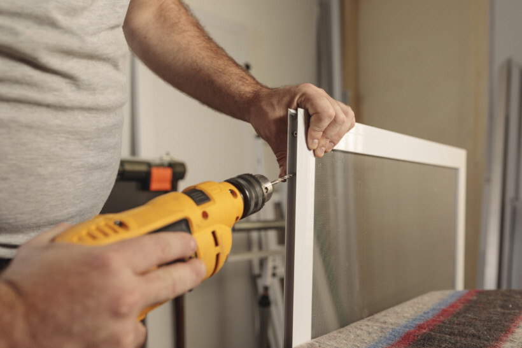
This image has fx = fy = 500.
[INFO] measured depth of the mesh screen at pixel (378, 236): 0.849 m.
[INFO] the drill chuck at pixel (253, 191)_width: 0.043 m.
